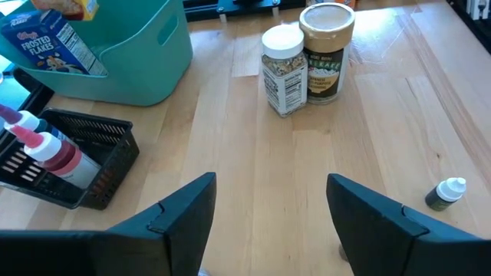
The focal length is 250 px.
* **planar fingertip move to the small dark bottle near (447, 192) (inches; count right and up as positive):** [+6.6, -2.5]
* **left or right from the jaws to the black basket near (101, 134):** left
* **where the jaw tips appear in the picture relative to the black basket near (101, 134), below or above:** below
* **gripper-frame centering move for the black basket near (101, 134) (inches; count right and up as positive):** [-8.4, -2.1]
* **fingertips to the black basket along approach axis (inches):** 8.9
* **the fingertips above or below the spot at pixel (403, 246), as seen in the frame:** above
